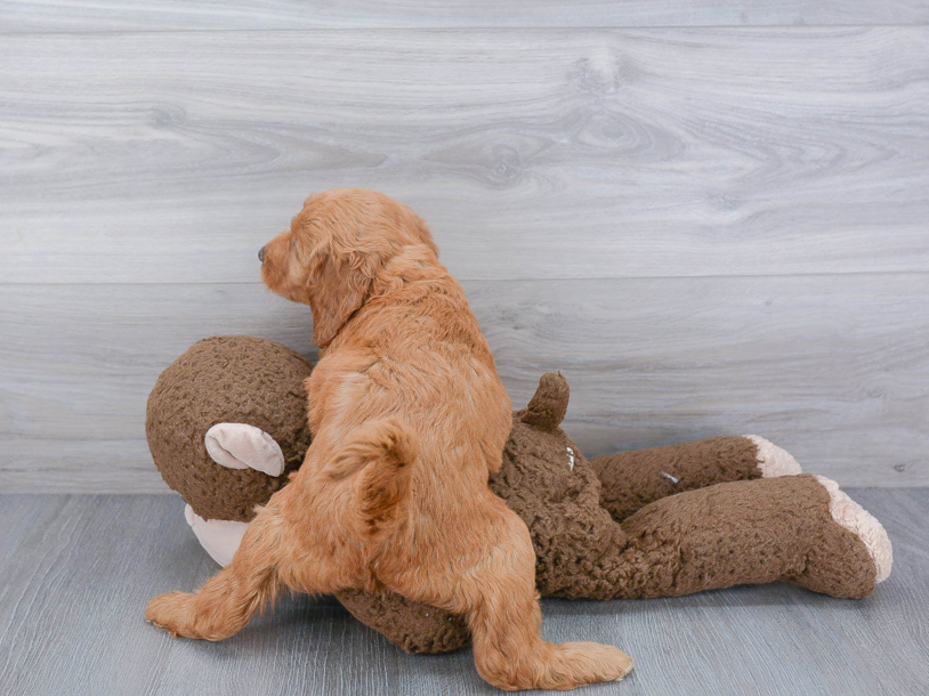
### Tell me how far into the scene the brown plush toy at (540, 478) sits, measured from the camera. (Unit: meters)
0.788m

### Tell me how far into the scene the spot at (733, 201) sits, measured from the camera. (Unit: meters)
0.898m

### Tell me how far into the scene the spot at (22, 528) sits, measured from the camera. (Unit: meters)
0.917m

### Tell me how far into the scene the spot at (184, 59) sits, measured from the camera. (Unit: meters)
0.883m

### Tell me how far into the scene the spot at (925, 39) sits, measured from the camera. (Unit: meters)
0.875m

